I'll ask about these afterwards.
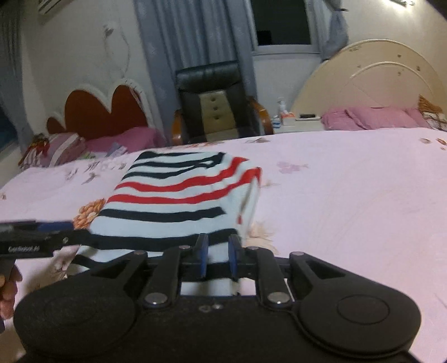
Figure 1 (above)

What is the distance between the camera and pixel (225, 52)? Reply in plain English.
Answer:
Around 1.22 meters.
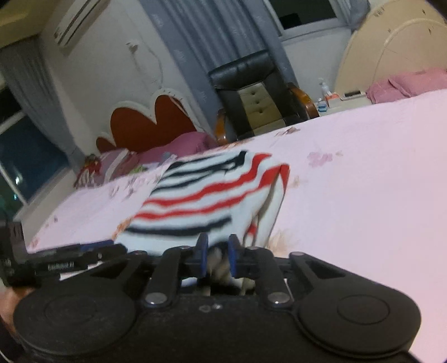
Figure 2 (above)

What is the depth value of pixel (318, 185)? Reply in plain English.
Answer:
I'd say 0.24 meters.
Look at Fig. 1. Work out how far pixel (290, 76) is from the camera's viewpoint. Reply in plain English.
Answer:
That's 1.37 meters.
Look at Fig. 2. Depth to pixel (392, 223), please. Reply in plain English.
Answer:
0.15 meters.
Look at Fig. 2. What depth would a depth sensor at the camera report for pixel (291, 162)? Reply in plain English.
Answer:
Maybe 0.30 meters.
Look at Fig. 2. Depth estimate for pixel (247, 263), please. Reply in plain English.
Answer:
0.09 meters, roughly.
